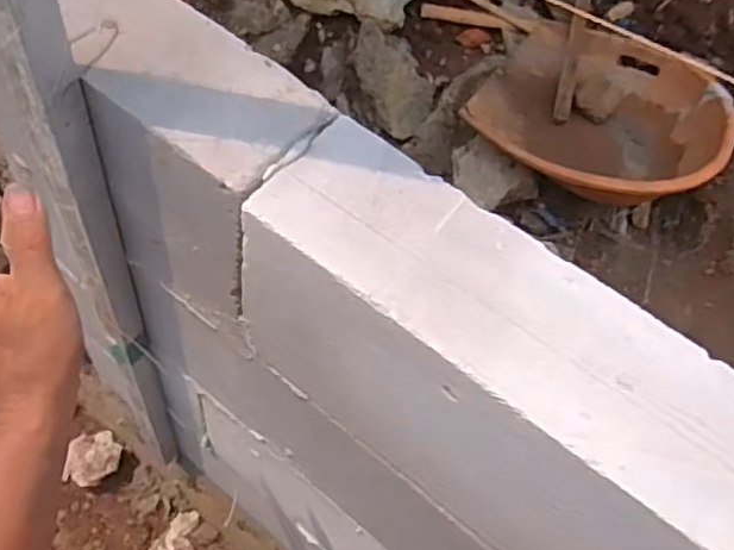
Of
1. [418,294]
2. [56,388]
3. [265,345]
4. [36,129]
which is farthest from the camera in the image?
[265,345]

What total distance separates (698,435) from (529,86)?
43.33 inches

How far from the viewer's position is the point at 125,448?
1.28m

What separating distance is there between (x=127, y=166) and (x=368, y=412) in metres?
0.25

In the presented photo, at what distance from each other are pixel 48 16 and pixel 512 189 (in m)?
1.05

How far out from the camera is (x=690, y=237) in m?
1.40

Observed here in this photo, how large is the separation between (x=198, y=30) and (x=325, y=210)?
0.16 meters

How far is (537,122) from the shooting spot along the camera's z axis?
1.39 meters

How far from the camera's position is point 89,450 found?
124.7 centimetres

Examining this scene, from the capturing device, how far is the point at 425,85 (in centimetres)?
143.1

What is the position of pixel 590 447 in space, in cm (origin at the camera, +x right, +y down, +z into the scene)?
(11.2, 8.7, 38.5)

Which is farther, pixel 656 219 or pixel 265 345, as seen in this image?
pixel 656 219

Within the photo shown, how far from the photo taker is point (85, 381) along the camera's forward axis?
4.177 feet

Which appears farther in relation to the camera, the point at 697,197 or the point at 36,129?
the point at 697,197

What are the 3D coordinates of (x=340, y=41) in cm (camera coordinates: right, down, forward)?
(-5.2, -44.5, 139.0)

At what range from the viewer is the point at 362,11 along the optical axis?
1359 mm

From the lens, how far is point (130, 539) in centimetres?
125.2

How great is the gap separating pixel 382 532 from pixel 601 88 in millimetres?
1040

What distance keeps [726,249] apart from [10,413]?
4.290 feet

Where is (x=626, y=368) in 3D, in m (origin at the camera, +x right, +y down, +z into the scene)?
(0.137, 0.050, 0.408)

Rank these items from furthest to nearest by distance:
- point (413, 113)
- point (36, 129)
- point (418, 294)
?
1. point (413, 113)
2. point (36, 129)
3. point (418, 294)

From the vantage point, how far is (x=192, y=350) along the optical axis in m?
0.70

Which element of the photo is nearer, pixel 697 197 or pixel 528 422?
pixel 528 422
